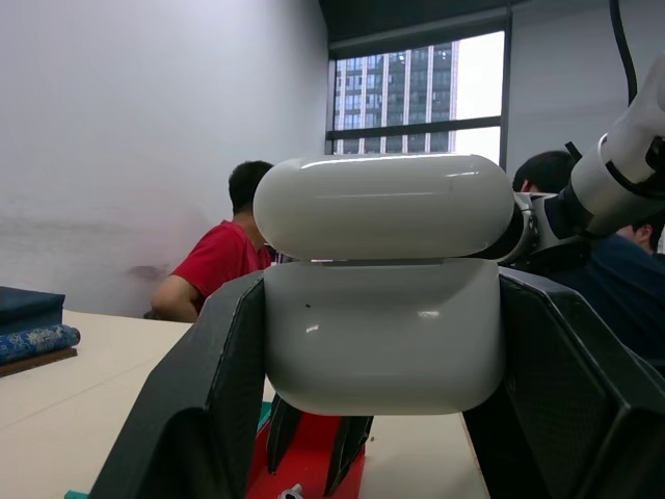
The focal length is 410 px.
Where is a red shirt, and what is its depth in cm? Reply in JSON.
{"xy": [224, 255], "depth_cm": 99.2}
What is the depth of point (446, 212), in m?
0.077
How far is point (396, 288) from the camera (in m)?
0.084
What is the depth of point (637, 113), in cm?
25.5
